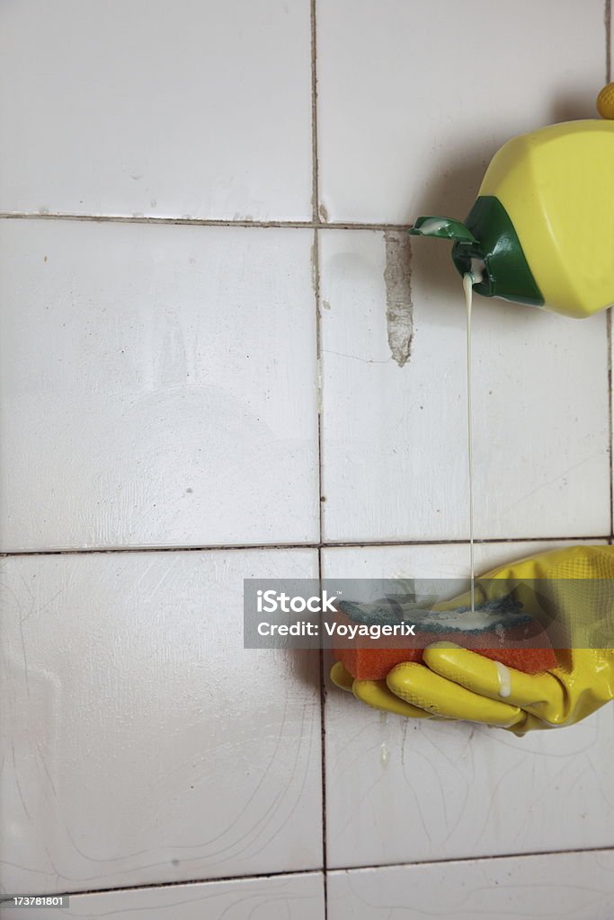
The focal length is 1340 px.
- camera depth of the green bottle nozzle at column 486, row 251: 23.2 inches
- the sponge at column 439, row 626 depth estimate: 23.2 inches
- the stream of cleaning liquid at column 468, row 301 camera depth: 24.2 inches
